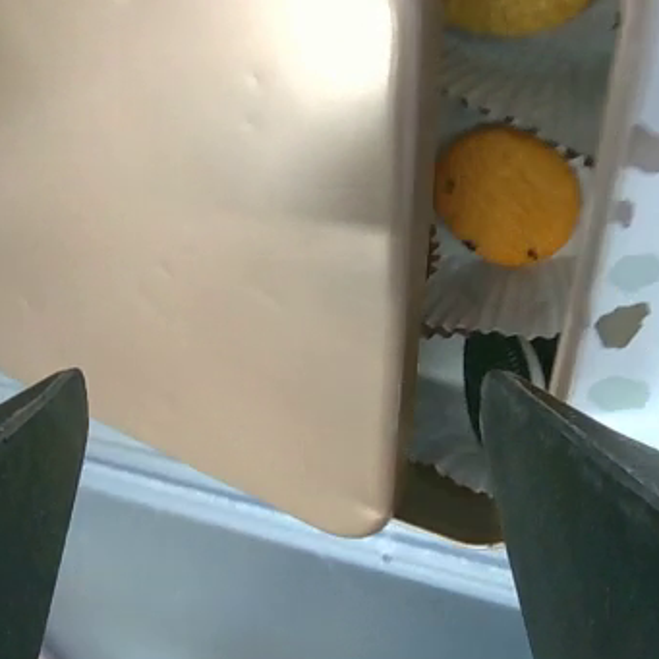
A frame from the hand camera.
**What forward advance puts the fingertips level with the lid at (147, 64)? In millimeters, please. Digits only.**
67

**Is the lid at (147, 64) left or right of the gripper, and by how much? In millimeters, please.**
left: 31

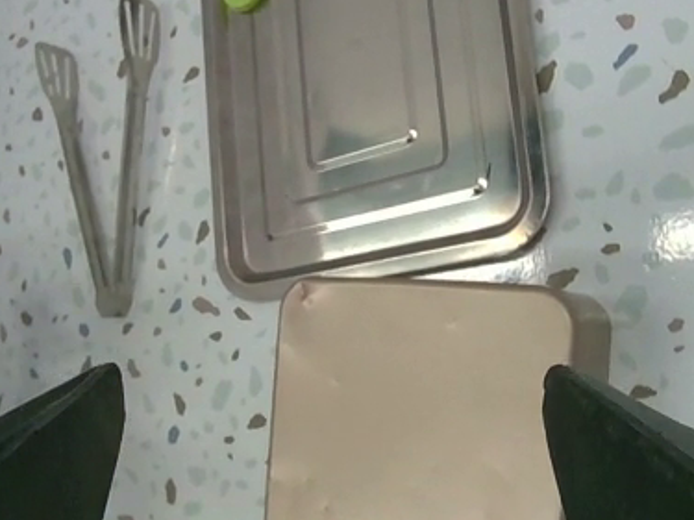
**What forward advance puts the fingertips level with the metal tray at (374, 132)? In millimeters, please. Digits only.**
321

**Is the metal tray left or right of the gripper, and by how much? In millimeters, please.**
right: 25

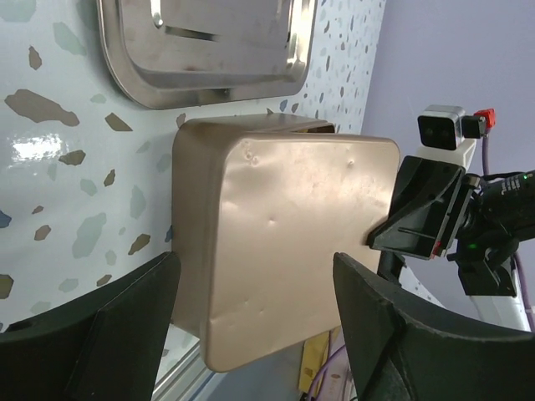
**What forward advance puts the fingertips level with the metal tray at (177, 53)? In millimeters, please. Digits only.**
126

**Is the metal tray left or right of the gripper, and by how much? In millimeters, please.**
left: 51

